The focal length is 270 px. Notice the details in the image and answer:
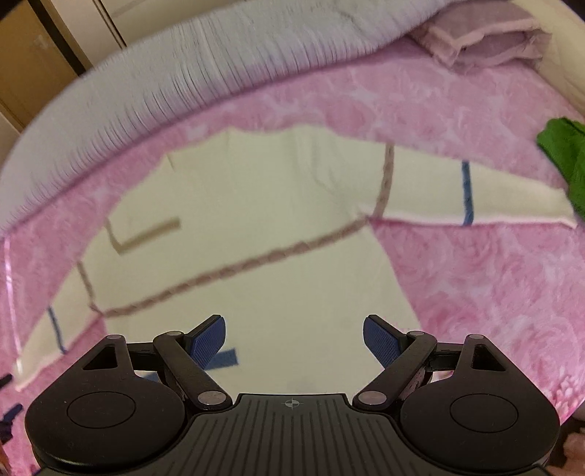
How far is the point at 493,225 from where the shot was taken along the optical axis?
0.318m

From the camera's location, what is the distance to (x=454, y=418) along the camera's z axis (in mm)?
44

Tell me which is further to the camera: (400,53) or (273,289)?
(400,53)

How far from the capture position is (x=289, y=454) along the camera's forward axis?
41 mm

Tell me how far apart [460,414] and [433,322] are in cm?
28.0

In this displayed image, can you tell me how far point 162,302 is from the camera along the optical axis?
35.4 cm

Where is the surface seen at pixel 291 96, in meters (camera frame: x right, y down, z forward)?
(0.007, -0.326, 0.489)

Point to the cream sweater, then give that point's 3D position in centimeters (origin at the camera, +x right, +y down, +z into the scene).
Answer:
(256, 227), at (-4.5, -3.8, 37.6)

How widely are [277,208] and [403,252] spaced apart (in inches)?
7.31

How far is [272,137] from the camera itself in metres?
0.449

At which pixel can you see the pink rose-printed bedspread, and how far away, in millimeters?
(475, 285), 291 millimeters

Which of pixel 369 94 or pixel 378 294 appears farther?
pixel 369 94

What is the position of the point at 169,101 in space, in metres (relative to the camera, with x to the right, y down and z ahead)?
(-0.262, -0.335, 0.483)

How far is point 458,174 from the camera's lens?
361 millimetres

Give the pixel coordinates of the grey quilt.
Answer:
[227, 62]

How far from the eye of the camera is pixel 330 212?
0.364m

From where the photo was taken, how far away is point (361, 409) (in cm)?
5.5

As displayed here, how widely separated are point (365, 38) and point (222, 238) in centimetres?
55.3

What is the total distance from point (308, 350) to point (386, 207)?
22.0 centimetres

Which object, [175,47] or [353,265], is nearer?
[353,265]
